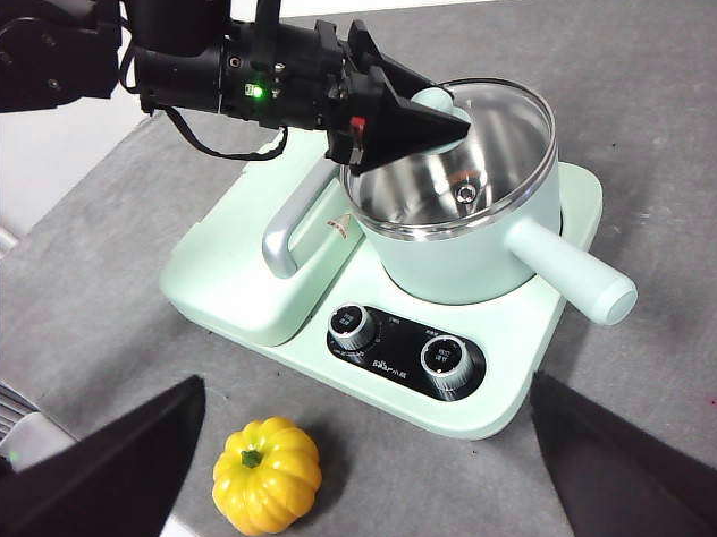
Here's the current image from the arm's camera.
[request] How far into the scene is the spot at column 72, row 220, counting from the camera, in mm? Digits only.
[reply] 800
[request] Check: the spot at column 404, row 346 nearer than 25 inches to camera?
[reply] yep
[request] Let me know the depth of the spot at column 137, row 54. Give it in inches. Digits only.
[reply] 11.5
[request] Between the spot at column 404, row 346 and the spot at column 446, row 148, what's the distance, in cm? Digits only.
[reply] 14.8
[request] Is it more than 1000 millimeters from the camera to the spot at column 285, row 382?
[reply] nope
